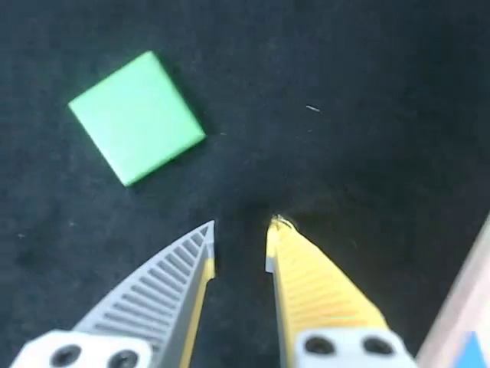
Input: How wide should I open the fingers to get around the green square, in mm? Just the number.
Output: 35
